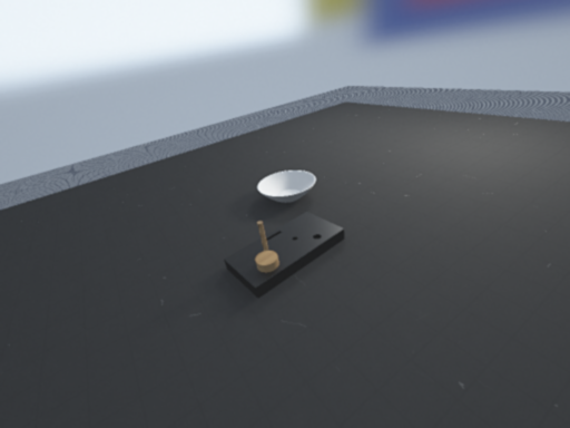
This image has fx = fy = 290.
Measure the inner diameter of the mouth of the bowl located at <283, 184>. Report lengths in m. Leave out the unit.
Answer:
0.10
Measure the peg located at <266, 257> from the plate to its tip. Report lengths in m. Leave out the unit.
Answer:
0.01
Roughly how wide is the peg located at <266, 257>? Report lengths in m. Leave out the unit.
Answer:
0.03
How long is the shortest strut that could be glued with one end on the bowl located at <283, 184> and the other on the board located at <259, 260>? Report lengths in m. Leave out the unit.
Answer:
0.05
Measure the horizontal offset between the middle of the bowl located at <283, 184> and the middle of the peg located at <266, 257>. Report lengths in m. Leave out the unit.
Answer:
0.21
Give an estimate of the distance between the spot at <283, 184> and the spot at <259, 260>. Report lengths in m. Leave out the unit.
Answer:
0.25
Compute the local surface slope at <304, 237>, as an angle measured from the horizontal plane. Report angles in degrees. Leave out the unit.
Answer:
0
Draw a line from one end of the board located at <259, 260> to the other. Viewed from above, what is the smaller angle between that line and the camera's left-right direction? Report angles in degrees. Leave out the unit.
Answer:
39
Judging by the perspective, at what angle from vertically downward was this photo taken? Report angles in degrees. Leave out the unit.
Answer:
60
